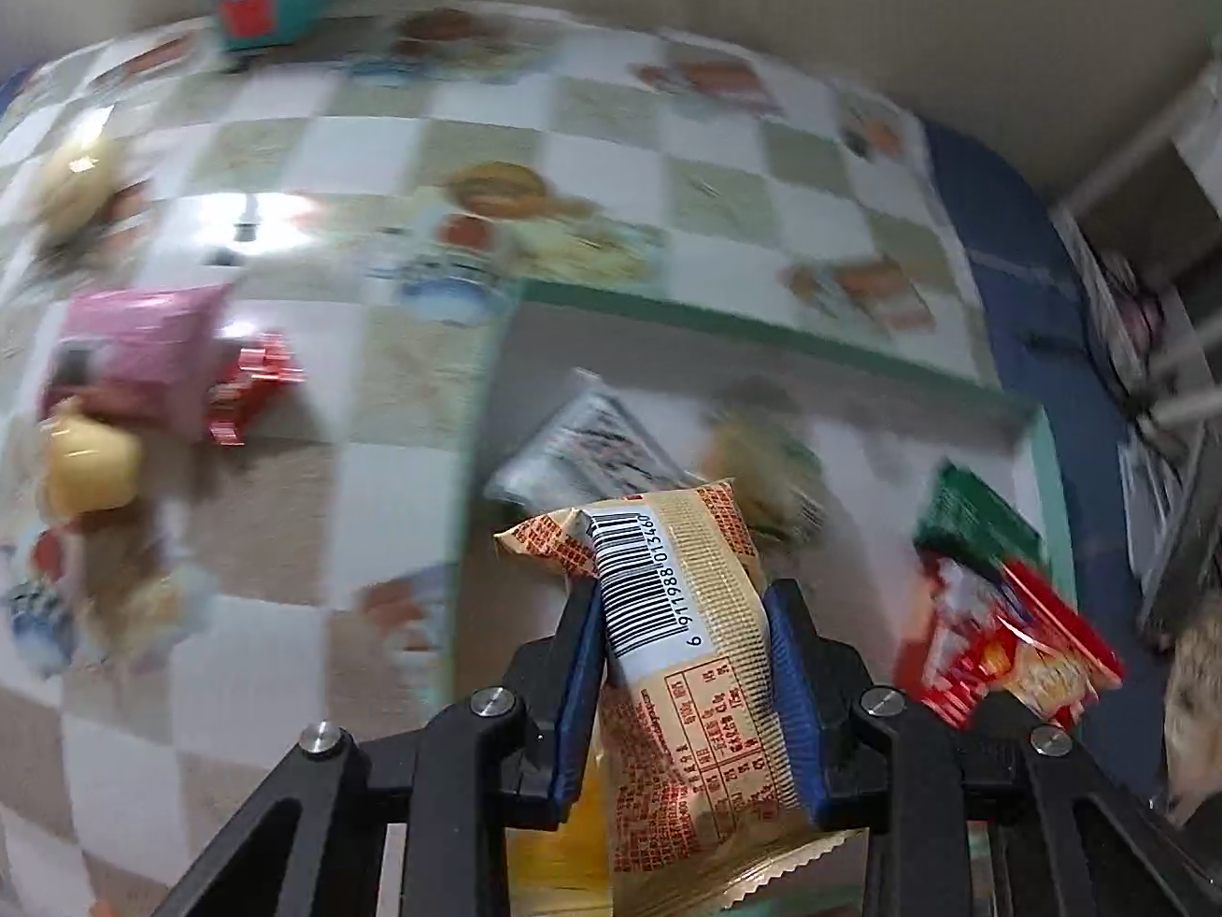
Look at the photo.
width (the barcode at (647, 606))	0.6 in.
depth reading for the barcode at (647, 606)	4.3 in.
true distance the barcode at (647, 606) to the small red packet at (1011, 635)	6.5 in.
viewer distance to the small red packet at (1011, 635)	7.5 in.
